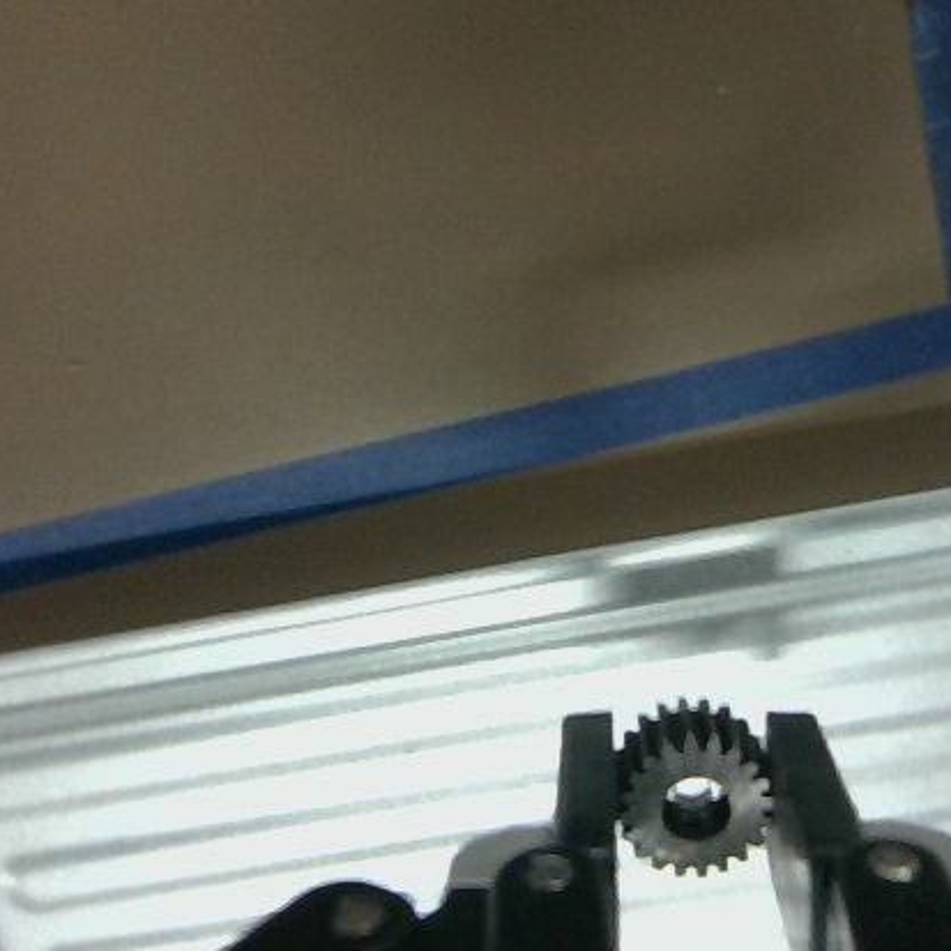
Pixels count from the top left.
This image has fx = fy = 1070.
I'm wondering whether the bearing gear is less wide than 4 cm. (Y/N)

Y

